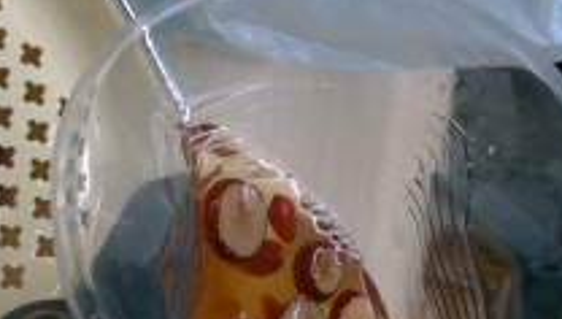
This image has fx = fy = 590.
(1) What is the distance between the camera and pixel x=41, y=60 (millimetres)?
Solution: 172 millimetres
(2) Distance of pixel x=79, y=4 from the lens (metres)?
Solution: 0.167 metres
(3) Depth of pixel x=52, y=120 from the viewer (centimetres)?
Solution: 17.3 centimetres
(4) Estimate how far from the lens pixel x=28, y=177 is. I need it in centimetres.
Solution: 16.5 centimetres
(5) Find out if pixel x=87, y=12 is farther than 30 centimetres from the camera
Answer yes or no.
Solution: no
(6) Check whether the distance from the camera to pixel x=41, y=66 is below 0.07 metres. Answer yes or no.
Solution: no
